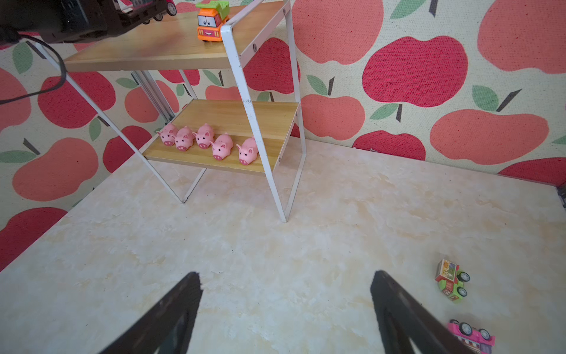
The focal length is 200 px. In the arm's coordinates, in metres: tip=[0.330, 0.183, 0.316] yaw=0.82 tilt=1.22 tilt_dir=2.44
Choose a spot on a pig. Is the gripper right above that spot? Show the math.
Pig: pixel (248, 149)
Spot straight below the gripper: (311, 338)
Error right in the image ≈ -0.076 m
Error up in the image ≈ 0.222 m
Image right, in the arm's axes = (cos(yaw), sin(yaw)) = (cos(0.82), sin(0.82)) = (0.682, 0.731)
Image up, in the arm's axes = (-sin(yaw), cos(yaw)) = (-0.731, 0.682)
Move = error right × image right + error up × image up = -0.076 × (0.682, 0.731) + 0.222 × (-0.731, 0.682) = (-0.214, 0.096) m
New position = tip + move = (0.330, 0.183) + (-0.214, 0.096) = (0.116, 0.279) m
Distance to move = √((-0.214)² + 0.096²) = 0.235 m
Lined up (within 0.02 m)? 0.235 ≥ 0.02, so no
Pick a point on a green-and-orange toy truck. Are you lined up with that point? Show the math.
Green-and-orange toy truck: pixel (451, 277)
Spot straight below the gripper: (311, 338)
Error right in the image ≈ 0.233 m
Error up in the image ≈ 0.066 m
Image right, in the arm's axes = (cos(yaw), sin(yaw)) = (cos(0.82), sin(0.82)) = (0.682, 0.731)
Image up, in the arm's axes = (-sin(yaw), cos(yaw)) = (-0.731, 0.682)
Move = error right × image right + error up × image up = 0.233 × (0.682, 0.731) + 0.066 × (-0.731, 0.682) = (0.111, 0.215) m
New position = tip + move = (0.330, 0.183) + (0.111, 0.215) = (0.441, 0.398) m
Distance to move = √(0.111² + 0.215²) = 0.242 m
Lined up (within 0.02 m)? 0.242 ≥ 0.02, so no
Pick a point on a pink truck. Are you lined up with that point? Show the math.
Pink truck: pixel (476, 339)
Spot straight below the gripper: (311, 338)
Error right in the image ≈ 0.226 m
Error up in the image ≈ -0.008 m
Image right, in the arm's axes = (cos(yaw), sin(yaw)) = (cos(0.82), sin(0.82)) = (0.682, 0.731)
Image up, in the arm's axes = (-sin(yaw), cos(yaw)) = (-0.731, 0.682)
Move = error right × image right + error up × image up = 0.226 × (0.682, 0.731) + (-0.008) × (-0.731, 0.682) = (0.160, 0.160) m
New position = tip + move = (0.330, 0.183) + (0.160, 0.160) = (0.490, 0.343) m
Distance to move = √(0.160² + 0.160²) = 0.226 m
Lined up (within 0.02 m)? 0.226 ≥ 0.02, so no
